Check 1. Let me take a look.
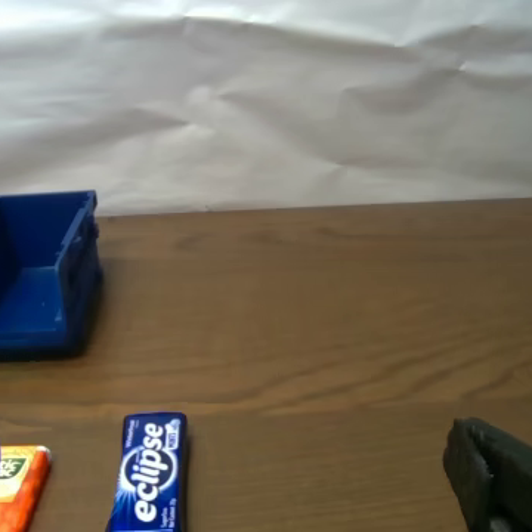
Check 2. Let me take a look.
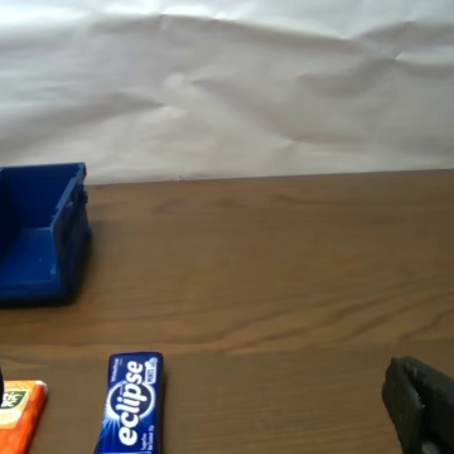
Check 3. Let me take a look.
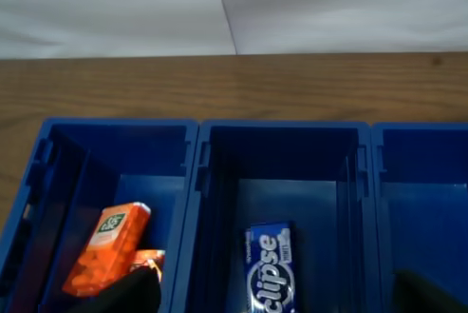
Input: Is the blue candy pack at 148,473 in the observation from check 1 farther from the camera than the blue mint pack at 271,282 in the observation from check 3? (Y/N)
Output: Y
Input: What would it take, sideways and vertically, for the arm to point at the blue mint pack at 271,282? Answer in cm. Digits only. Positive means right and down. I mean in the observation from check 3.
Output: [-0.7, 7.6]
